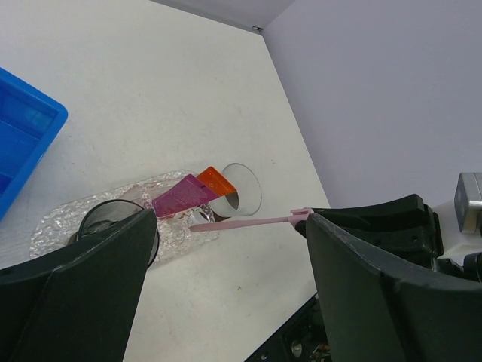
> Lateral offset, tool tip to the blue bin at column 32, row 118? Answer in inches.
Left by 9.3 inches
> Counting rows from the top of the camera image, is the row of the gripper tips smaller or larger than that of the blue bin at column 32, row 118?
Larger
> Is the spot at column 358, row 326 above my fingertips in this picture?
No
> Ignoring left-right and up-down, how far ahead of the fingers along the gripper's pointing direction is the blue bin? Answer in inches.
7.4 inches
